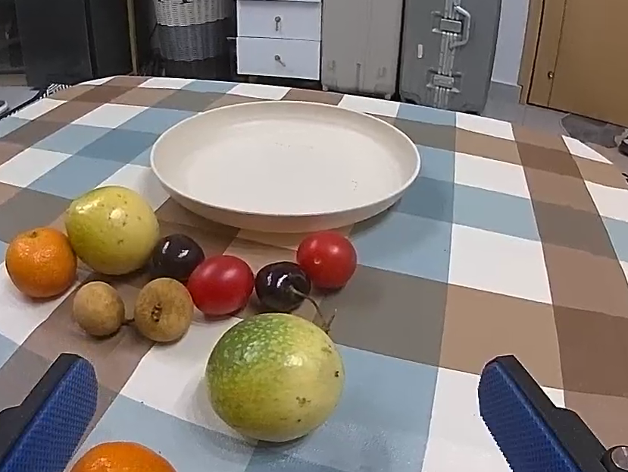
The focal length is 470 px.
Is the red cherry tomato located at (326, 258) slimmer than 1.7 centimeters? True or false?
false
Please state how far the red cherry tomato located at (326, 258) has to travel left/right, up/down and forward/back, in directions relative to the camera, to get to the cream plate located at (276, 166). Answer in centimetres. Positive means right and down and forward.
[-3.4, -7.5, +14.8]
